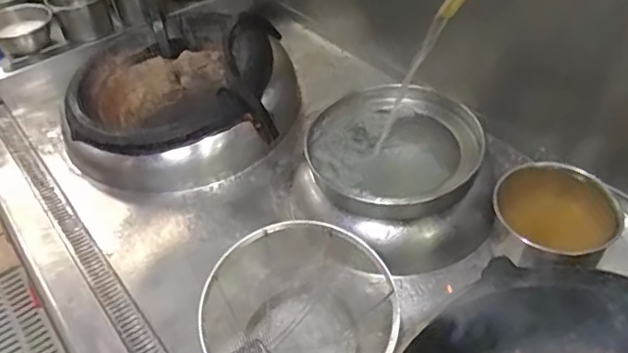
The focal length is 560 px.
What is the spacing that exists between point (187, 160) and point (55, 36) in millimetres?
642

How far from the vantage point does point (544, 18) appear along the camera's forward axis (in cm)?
119.2

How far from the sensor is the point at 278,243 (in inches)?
35.95

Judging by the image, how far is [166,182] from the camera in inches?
45.46

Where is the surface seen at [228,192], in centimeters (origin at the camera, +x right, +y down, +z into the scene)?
(-17.5, 3.3, 115.1)

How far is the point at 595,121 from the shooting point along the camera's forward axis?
107.9 centimetres

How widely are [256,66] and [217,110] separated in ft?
0.404

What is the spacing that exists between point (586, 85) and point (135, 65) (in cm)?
102.6

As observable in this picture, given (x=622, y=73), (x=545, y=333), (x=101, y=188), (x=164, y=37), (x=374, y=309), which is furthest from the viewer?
(x=164, y=37)

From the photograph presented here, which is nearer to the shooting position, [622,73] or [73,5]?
[622,73]

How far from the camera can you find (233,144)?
1.161 m

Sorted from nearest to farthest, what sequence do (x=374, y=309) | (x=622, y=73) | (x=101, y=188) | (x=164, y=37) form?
(x=374, y=309), (x=622, y=73), (x=101, y=188), (x=164, y=37)

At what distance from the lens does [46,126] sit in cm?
136.9

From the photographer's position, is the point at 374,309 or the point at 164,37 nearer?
the point at 374,309

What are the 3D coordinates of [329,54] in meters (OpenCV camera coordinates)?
(0.039, -0.315, 1.444)

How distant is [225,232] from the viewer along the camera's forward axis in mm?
1091

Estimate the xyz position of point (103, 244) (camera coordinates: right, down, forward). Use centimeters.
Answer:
(-39.5, 12.8, 105.7)

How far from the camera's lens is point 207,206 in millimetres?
1133

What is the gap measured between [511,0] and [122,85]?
93.8cm

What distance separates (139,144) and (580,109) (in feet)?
2.883

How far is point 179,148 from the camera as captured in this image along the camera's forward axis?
1.128 m

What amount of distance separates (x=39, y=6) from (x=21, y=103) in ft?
0.859
